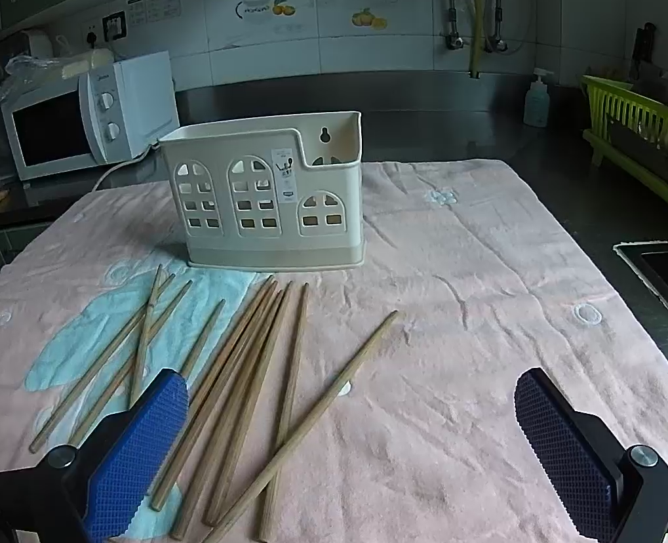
I want to know how far the spot at pixel (375, 426) is from the camera.
approximately 0.251 m
The spot at pixel (579, 46): more than 0.6 m from the lens or not? Answer yes or no.
yes
Distance between the spot at pixel (489, 498) and the spot at pixel (4, 219) please
approximately 1.114 m
So how far away from us is the spot at pixel (530, 342) in this picture?
approximately 0.297 m
Would you say the spot at pixel (204, 439) sits under 0.1 m away from the camera? Answer yes or no.
no
Kindly provide the distance between the spot at pixel (579, 46) and the spot at pixel (204, 439).
approximately 1.210 m
which one closer to camera, the spot at pixel (489, 498) or the spot at pixel (143, 30)?
the spot at pixel (489, 498)
